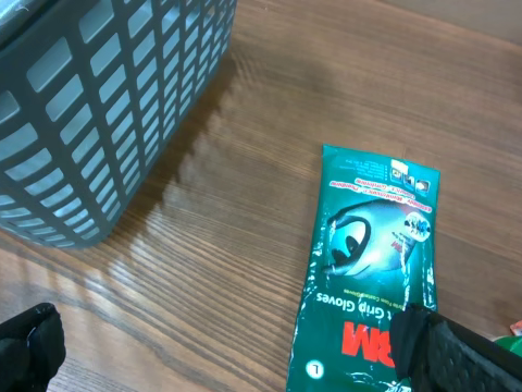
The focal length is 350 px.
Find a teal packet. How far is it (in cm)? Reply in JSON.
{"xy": [370, 272], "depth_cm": 35.4}
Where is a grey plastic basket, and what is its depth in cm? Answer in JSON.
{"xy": [29, 134], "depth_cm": 17.1}
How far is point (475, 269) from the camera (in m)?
0.38
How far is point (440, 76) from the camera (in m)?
0.51
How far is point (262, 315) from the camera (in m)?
0.35
